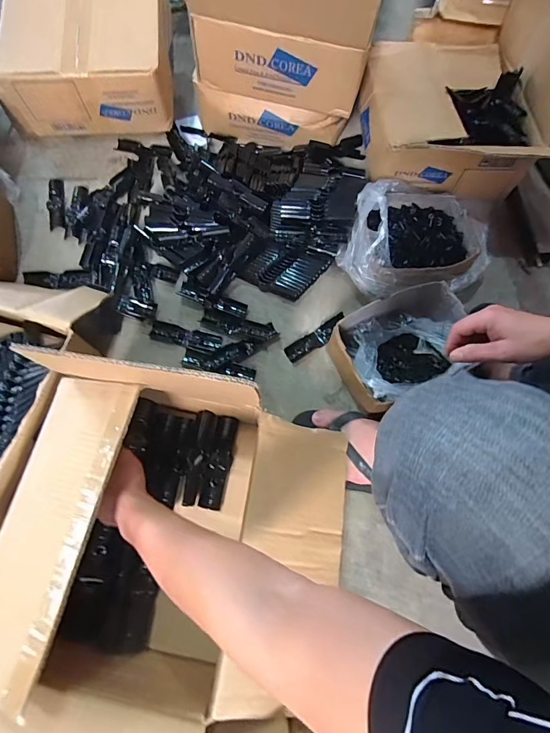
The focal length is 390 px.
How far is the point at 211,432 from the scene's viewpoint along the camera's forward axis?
0.615 metres

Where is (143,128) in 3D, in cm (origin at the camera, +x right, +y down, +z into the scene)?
(-27.1, -49.4, 71.7)

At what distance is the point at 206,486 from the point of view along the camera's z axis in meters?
0.594

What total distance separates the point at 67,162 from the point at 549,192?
105.0cm

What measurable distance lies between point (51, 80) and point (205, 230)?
0.362 metres

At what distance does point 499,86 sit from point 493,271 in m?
0.356

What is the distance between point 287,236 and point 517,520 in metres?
0.593

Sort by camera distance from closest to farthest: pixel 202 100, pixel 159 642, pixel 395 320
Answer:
pixel 159 642 < pixel 395 320 < pixel 202 100

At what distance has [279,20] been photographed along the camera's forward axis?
54.0 centimetres

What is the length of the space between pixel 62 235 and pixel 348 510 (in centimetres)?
74.5

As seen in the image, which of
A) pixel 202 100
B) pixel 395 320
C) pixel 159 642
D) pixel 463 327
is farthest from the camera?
pixel 202 100

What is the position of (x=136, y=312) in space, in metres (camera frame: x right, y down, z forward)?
(-0.249, -0.106, 0.676)

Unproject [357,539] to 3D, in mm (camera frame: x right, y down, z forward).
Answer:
(120, 245, 620)

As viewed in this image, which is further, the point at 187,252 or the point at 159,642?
the point at 187,252

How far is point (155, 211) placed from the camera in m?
0.701

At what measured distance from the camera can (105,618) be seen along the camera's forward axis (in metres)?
0.542

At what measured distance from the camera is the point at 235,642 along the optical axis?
30.8 centimetres

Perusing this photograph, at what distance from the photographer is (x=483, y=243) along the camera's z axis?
681 millimetres

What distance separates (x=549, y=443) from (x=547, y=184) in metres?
0.838

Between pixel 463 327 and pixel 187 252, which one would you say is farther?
pixel 187 252

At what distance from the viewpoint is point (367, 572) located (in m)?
0.602

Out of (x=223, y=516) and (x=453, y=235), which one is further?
(x=453, y=235)

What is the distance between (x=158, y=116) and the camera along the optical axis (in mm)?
694
